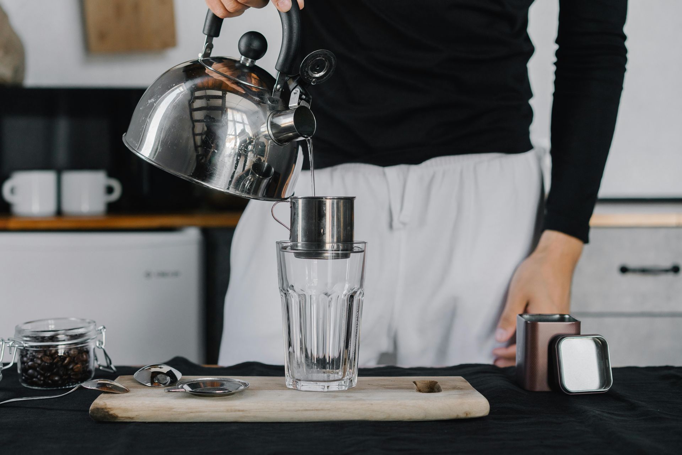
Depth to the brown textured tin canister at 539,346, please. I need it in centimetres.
91.6 centimetres
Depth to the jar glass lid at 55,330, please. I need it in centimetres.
93.2 centimetres
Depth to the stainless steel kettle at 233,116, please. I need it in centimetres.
82.9 centimetres
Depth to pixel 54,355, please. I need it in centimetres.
91.5 centimetres
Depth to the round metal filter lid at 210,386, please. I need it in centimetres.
87.3 centimetres
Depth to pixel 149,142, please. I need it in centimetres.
82.1 centimetres
